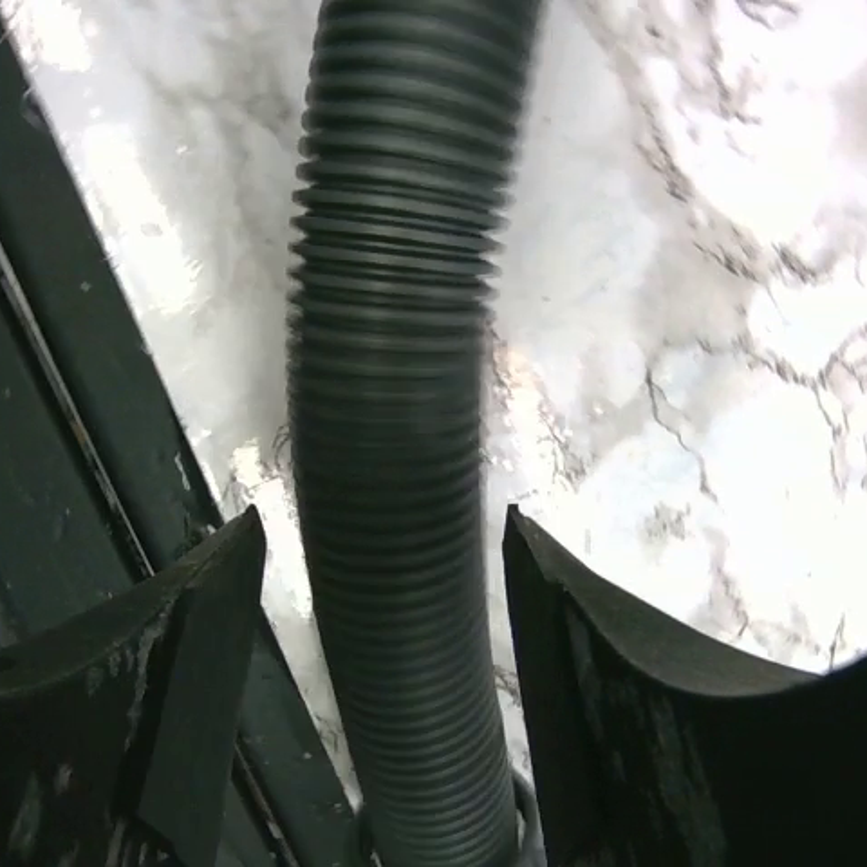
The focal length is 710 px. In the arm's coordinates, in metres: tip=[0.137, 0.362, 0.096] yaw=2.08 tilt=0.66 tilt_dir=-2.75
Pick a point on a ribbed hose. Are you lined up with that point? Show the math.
Ribbed hose: pixel (416, 91)
Going straight down, the gripper lands at: (367, 443)
Gap right in the picture ≈ 0.005 m
Gap up in the picture ≈ 0.081 m
Picture right, in the arm's axes = (cos(yaw), sin(yaw)) = (cos(2.08), sin(2.08)) = (-0.487, 0.873)
Picture up, in the arm's axes = (-sin(yaw), cos(yaw)) = (-0.873, -0.487)
Move = gap right · picture right + gap up · picture up = 0.005 · (-0.487, 0.873) + 0.081 · (-0.873, -0.487) = (-0.073, -0.035) m
New position = tip + move = (0.137, 0.362) + (-0.073, -0.035) = (0.064, 0.327) m
Distance to move = √((-0.073)² + (-0.035)²) = 0.081 m
Lined up (within 0.02 m)? 0.081 ≥ 0.02, so no
